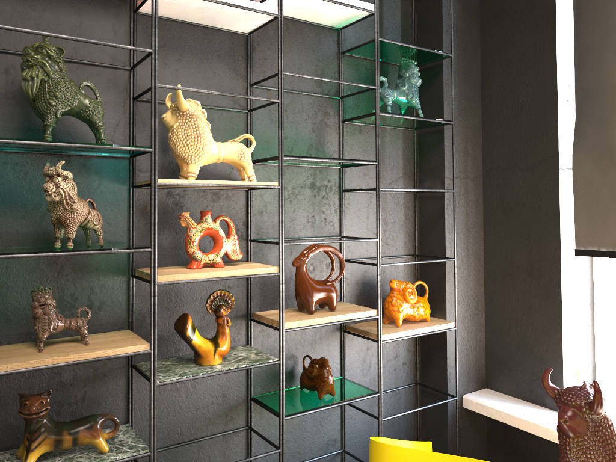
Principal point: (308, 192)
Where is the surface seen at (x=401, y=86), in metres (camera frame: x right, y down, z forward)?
(0.46, -0.52, 2.61)

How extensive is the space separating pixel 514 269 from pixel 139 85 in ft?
6.53

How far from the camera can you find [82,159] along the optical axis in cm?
193

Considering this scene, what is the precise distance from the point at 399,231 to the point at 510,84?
0.95m

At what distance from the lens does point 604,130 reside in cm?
234

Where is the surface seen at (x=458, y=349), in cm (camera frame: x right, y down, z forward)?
(77, 80, 273)

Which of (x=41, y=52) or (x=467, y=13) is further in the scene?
(x=467, y=13)

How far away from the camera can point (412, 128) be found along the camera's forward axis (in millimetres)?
2833

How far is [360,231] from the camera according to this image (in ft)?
8.63

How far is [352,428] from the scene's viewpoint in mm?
2566

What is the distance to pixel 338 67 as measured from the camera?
2587 millimetres

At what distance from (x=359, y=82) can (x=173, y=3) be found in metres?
1.03

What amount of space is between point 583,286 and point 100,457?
224cm

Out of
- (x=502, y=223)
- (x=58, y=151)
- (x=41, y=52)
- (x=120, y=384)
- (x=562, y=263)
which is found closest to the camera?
(x=41, y=52)

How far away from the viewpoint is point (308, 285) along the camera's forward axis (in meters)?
2.23

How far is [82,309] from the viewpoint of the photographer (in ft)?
5.85

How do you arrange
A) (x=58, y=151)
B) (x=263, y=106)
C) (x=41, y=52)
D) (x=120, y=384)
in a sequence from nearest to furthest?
1. (x=41, y=52)
2. (x=58, y=151)
3. (x=120, y=384)
4. (x=263, y=106)

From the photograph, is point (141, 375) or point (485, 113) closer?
point (141, 375)

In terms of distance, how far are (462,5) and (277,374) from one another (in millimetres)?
2093

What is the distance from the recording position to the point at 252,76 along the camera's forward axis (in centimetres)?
231

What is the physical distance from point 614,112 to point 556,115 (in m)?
0.27

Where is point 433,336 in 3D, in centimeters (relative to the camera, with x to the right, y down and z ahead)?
(65, 75, 276)

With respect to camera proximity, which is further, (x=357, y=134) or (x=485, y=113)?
(x=485, y=113)
